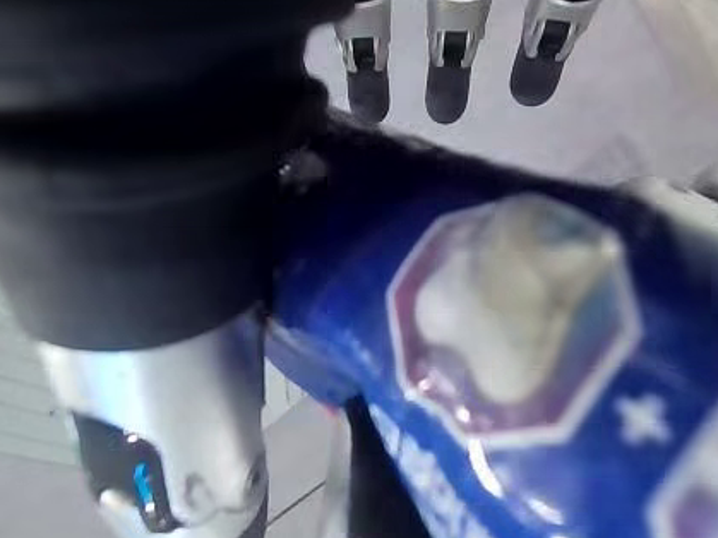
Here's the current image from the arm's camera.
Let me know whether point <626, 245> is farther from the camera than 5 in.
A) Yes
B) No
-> B
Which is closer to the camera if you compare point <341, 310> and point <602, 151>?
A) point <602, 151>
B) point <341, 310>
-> B
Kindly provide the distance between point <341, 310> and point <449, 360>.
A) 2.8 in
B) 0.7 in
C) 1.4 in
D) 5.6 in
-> B
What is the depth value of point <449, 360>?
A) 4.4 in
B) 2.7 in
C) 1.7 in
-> B
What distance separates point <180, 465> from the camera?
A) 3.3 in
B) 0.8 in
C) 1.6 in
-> A
